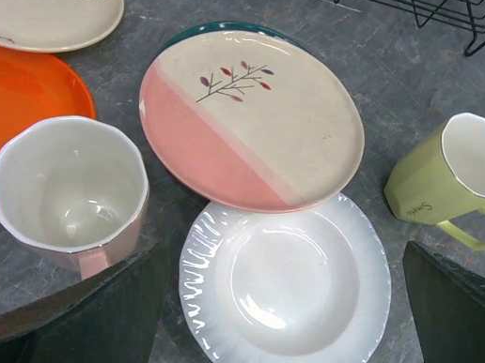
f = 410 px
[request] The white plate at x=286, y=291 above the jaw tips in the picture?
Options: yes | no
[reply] no
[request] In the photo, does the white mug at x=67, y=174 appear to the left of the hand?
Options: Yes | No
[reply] Yes
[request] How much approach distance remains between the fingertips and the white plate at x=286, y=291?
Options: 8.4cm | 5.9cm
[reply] 8.4cm
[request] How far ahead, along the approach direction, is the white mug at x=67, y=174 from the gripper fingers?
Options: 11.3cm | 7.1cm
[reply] 11.3cm
